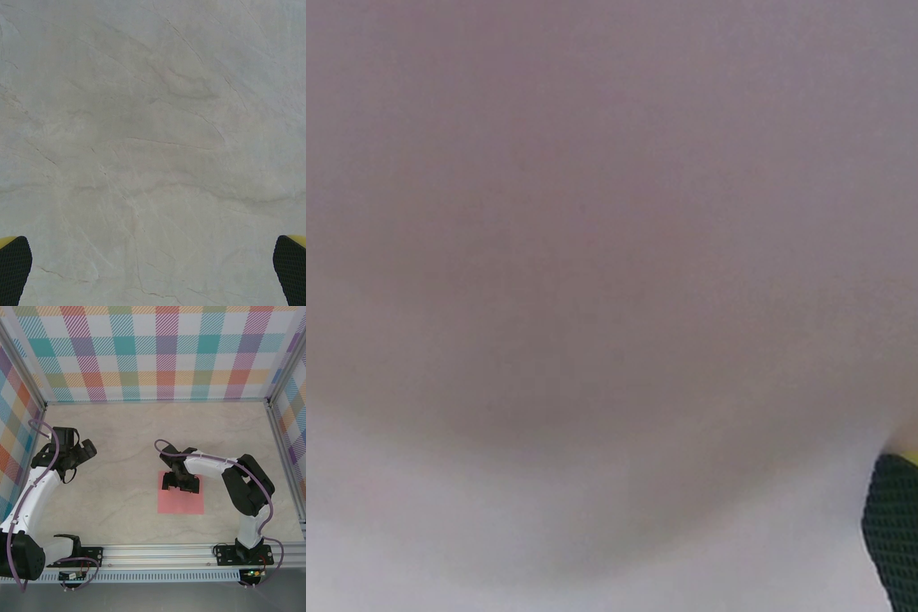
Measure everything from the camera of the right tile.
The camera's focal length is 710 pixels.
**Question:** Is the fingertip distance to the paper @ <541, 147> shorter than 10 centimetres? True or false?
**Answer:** true

